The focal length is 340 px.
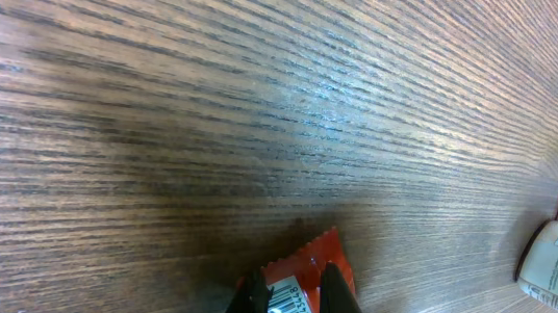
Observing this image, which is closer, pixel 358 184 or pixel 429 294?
pixel 358 184

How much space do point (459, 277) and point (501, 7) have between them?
145mm

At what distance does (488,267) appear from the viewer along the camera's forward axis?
8.40 inches

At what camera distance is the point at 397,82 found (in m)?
0.11

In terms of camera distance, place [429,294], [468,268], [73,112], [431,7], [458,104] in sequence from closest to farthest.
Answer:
[73,112], [431,7], [458,104], [429,294], [468,268]

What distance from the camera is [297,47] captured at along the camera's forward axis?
0.281 feet

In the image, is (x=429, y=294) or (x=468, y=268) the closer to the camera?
(x=429, y=294)

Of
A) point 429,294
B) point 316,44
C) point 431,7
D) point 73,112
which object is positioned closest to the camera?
point 73,112

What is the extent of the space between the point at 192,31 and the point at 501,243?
236mm

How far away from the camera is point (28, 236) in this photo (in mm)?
66

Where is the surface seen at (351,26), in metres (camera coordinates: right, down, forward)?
(0.020, -0.036, 0.093)

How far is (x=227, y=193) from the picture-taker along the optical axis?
0.285ft

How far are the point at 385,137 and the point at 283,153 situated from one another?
0.138ft

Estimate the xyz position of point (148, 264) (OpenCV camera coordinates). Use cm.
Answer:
(-3.1, 2.6, 8.1)

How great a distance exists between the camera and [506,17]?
0.445ft

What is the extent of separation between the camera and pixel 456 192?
157mm

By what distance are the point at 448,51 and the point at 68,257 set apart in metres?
0.13

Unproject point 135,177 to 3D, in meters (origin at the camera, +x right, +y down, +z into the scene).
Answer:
(-0.030, 0.004, 0.074)

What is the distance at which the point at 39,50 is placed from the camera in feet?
0.19

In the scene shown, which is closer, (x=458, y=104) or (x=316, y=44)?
(x=316, y=44)

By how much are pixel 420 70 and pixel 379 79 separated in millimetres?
21

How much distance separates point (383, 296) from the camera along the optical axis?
146mm
